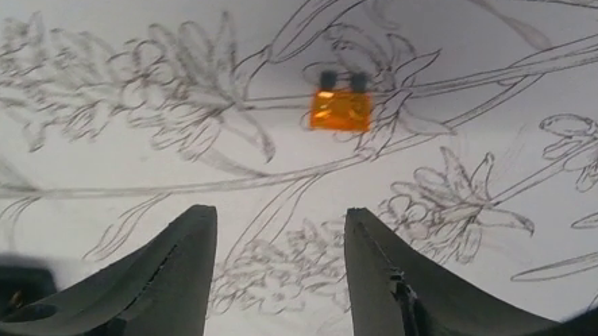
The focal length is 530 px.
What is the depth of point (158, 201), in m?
0.188
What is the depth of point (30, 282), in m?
0.198
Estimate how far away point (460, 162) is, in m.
0.177
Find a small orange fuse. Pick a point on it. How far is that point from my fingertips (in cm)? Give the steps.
Where the fingertips would meet: at (267, 219), depth ~ 14.9 cm
Small orange fuse: at (339, 108), depth ~ 16.8 cm
Ahead = object depth - fingertip depth = 16.8 - 14.9 = 1.9 cm
Right of the fingertips ~ 2.2 cm
Down from the fingertips ~ -3.3 cm
Distance = sqrt(ahead**2 + right**2 + down**2) = sqrt(1.9**2 + 2.2**2 + (-3.3)**2) = 4.4 cm
